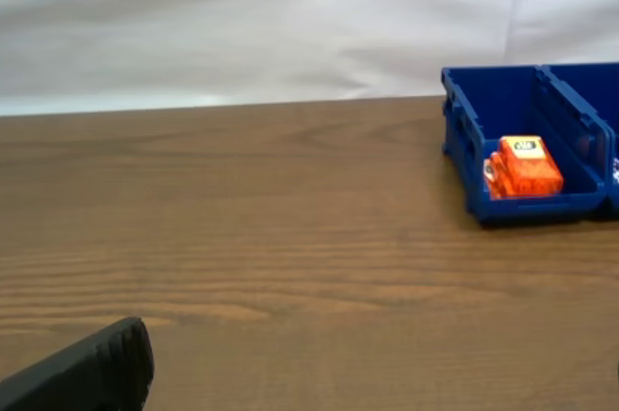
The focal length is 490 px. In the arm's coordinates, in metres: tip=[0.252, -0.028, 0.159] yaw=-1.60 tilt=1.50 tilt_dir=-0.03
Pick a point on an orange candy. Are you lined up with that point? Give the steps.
Orange candy: at (528, 165)
Spot straight below the gripper: below the image
Offset right in the image ≈ 0.103 m
Offset up in the image ≈ 0.278 m
Image right, in the arm's axes = (cos(yaw), sin(yaw)) = (cos(-1.60), sin(-1.60)) = (-0.029, -1.000)
Image up, in the arm's axes = (-sin(yaw), cos(yaw)) = (1.000, -0.029)
Move = offset right · image right + offset up · image up = 0.103 · (-0.029, -1.000) + 0.278 · (1.000, -0.029) = (0.275, -0.111) m
New position = tip + move = (0.252, -0.028) + (0.275, -0.111) = (0.527, -0.139) m
Length of the move = √(0.275² + (-0.111)²) = 0.297 m
Lined up (within 0.02 m)? 0.297 ≥ 0.02, so no
